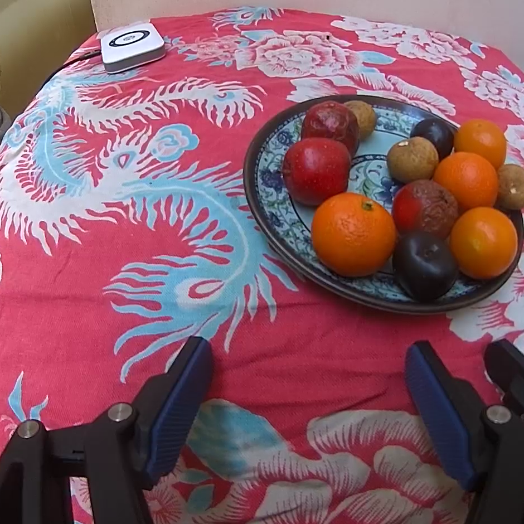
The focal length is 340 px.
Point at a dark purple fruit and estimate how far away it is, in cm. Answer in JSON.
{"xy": [425, 265], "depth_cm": 12.1}
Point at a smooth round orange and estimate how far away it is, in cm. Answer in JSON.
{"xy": [354, 233], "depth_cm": 12.3}
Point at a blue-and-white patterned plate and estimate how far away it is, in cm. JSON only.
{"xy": [282, 220], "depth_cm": 15.0}
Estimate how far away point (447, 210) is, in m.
0.133
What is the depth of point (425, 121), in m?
0.176
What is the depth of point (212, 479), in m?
0.096
